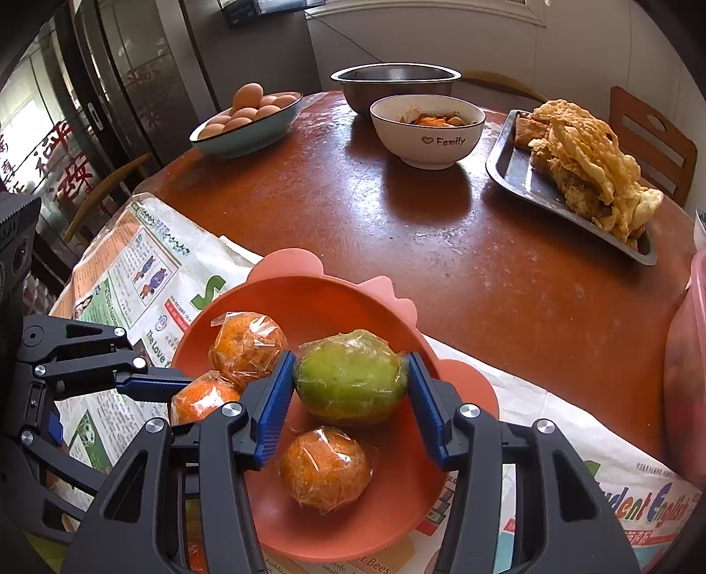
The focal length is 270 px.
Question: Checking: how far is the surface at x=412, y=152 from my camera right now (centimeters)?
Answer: 21.5 centimeters.

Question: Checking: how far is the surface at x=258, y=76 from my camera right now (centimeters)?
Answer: 65.6 centimeters.

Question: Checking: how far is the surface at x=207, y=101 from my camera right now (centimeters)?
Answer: 56.2 centimeters.

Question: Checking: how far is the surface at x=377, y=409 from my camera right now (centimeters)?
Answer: 10.0 centimeters.

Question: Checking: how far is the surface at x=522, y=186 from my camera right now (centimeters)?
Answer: 21.3 centimeters.

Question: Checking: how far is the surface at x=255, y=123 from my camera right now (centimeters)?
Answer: 27.6 centimeters.

